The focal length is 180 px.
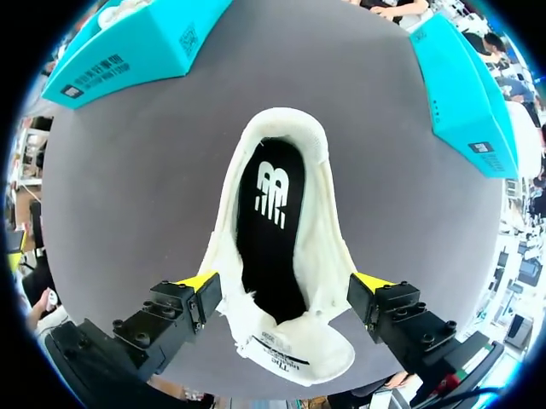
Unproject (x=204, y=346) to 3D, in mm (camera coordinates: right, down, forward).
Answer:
(-134, 227, 211)

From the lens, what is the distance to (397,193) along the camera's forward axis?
0.727 feet

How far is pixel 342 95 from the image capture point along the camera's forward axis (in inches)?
7.79

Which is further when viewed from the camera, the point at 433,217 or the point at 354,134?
the point at 433,217

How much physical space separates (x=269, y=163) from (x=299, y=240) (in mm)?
75

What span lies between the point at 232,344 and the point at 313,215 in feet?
0.799

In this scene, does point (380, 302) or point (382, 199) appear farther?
point (382, 199)

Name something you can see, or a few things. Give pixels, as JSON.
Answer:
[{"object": "shoe", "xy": [328, 239]}]

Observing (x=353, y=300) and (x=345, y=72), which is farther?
(x=345, y=72)

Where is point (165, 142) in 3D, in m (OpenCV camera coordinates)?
(-0.150, -0.084, 0.178)

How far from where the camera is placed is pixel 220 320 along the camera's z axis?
0.209 meters

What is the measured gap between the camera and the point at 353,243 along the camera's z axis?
0.720ft

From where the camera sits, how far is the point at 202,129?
0.183 meters

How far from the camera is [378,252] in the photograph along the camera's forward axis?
0.227 m

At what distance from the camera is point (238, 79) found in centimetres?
18.0

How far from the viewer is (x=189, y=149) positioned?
0.602 ft

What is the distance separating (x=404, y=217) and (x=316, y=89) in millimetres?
221

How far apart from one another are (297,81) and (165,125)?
0.179m
